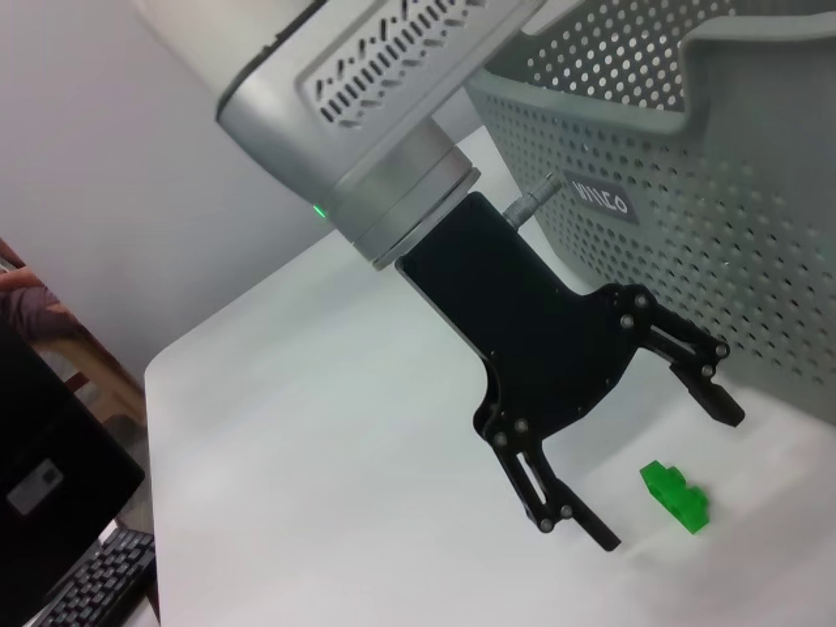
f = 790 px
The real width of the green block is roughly 1.4 cm.
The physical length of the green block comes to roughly 3.4 cm.
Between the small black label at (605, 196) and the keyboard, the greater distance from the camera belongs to the keyboard.
